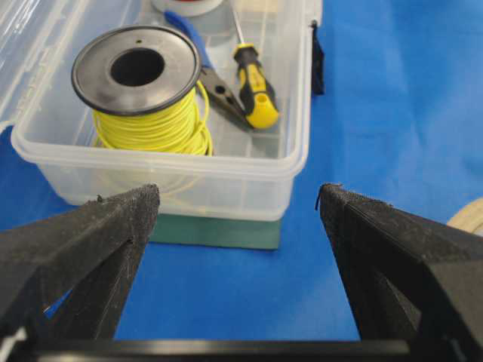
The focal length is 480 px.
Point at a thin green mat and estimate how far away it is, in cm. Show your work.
Position in the image: (215, 231)
Endpoints: (215, 247), (216, 218)
Apparent size = √((216 − 215)² + (247 − 218)²) = 29 px
Real size ≈ 2.1 cm
Distance = focal length × real size ÷ apparent size = 480 × 2.1 ÷ 29 = 34.8 cm
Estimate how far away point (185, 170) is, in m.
0.286
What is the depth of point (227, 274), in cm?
31.6
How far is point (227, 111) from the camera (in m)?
0.397
